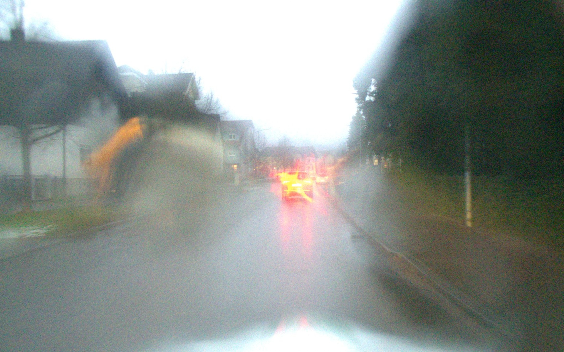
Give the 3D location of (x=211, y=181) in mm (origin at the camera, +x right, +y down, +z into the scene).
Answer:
(-9400, 1004, 59001)

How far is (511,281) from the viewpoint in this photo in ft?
20.3

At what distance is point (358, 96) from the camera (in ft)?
63.9

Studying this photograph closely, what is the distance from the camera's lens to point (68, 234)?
12048 mm

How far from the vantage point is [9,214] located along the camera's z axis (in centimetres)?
1538

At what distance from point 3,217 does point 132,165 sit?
3342 centimetres

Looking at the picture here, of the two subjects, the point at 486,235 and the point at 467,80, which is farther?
the point at 486,235

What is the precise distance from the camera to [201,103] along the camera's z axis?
109ft

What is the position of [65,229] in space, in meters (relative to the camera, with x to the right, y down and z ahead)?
(-5.82, 1.41, 12.47)

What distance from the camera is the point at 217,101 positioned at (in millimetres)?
33166

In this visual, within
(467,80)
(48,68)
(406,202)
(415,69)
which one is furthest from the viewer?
(406,202)

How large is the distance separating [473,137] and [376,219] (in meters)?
3.66

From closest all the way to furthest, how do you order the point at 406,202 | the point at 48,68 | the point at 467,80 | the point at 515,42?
the point at 515,42 → the point at 467,80 → the point at 48,68 → the point at 406,202

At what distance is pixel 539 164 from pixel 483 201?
261 centimetres

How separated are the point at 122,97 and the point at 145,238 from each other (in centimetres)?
2245

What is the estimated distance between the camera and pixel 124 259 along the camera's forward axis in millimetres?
8131

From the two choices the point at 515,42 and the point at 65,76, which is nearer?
the point at 515,42

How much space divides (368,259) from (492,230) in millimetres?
3706

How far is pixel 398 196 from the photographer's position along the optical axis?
19881mm

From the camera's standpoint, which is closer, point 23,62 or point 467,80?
point 467,80

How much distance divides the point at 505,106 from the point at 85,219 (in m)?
11.6

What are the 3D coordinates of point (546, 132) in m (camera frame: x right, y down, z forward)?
(4.44, -0.66, 8.10)

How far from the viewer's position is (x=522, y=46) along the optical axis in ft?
22.1
